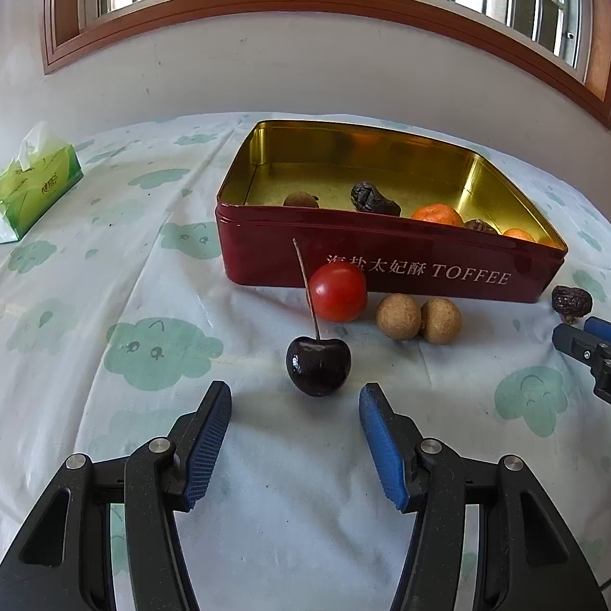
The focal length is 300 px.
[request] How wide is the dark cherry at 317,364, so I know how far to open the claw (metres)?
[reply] A gripper closing on the dark cherry at 317,364 needs an opening of about 0.027 metres.
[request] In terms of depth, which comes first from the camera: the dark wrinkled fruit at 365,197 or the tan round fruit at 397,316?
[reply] Of the tan round fruit at 397,316 and the dark wrinkled fruit at 365,197, the one nearer the lens is the tan round fruit.
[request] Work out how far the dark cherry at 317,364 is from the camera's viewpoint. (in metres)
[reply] The depth of the dark cherry at 317,364 is 0.116 metres.
